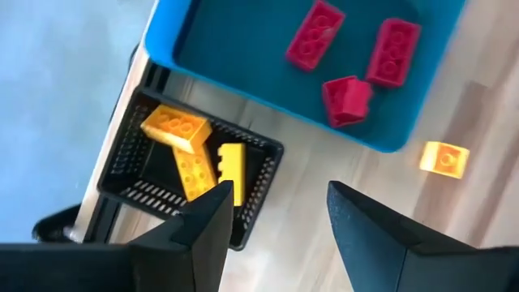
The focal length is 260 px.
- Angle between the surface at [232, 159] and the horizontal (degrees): 7 degrees
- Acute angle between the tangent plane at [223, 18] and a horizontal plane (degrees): 2 degrees
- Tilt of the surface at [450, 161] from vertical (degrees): 87 degrees
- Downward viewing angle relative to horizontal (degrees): 88 degrees
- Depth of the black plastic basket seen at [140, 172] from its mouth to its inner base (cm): 5.1 cm
